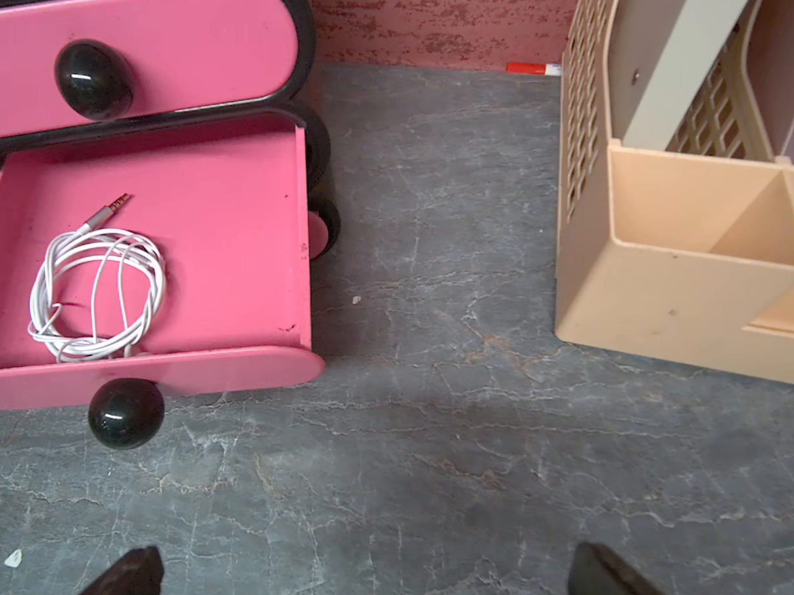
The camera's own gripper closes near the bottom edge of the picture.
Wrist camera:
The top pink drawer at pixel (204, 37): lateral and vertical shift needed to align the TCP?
71 millimeters left, 107 millimeters up
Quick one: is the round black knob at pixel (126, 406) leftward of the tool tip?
yes
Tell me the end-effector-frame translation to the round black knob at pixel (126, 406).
100 millimeters left, 26 millimeters down, 90 millimeters forward
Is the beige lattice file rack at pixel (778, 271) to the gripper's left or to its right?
right
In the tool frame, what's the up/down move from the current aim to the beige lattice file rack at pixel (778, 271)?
20 millimeters up
